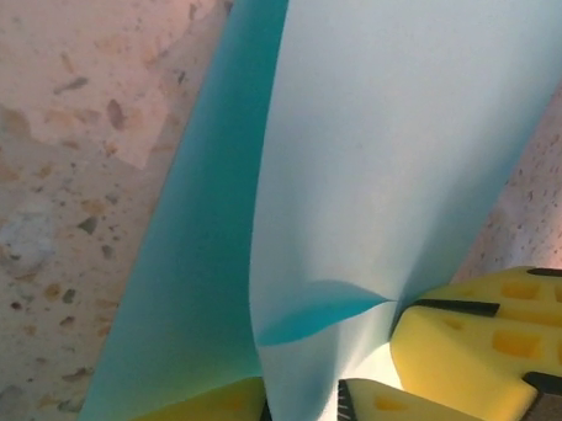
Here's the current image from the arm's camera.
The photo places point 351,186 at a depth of 93 mm.
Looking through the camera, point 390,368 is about 130 mm away.
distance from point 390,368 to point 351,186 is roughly 63 mm
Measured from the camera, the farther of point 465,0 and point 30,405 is point 465,0.
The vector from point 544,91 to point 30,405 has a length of 138 mm.
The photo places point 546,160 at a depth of 149 mm.
